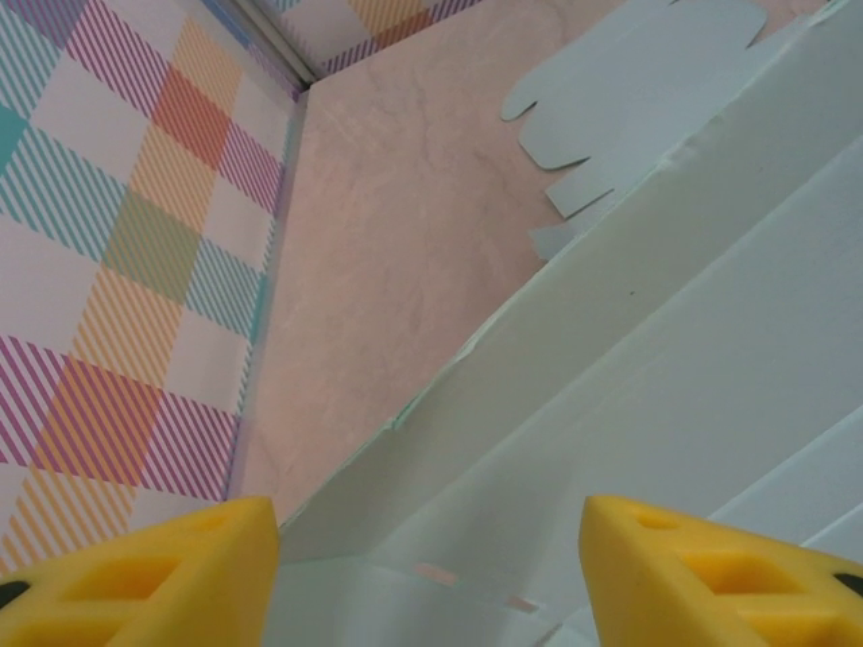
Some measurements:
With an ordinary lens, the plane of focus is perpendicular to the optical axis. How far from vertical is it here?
Approx. 52°.

